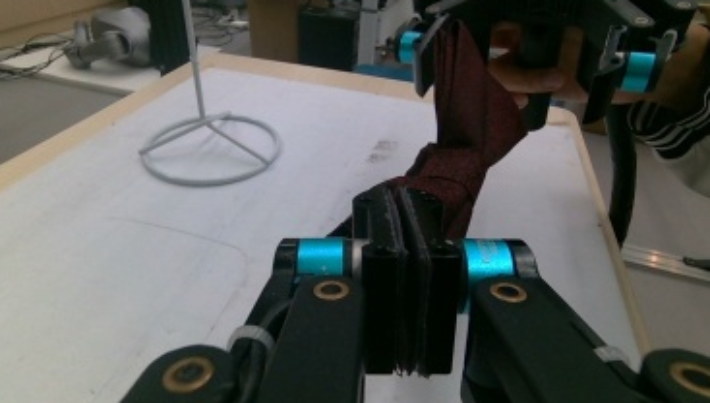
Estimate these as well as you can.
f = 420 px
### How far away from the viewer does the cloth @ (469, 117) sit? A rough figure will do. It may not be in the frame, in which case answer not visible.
0.15m

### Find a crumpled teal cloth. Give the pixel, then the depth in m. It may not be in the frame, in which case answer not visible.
not visible

